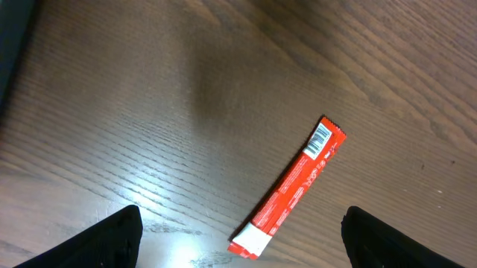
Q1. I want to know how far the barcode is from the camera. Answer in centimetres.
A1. Close to 22.9 cm.

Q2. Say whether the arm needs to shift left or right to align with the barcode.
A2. Should be right.

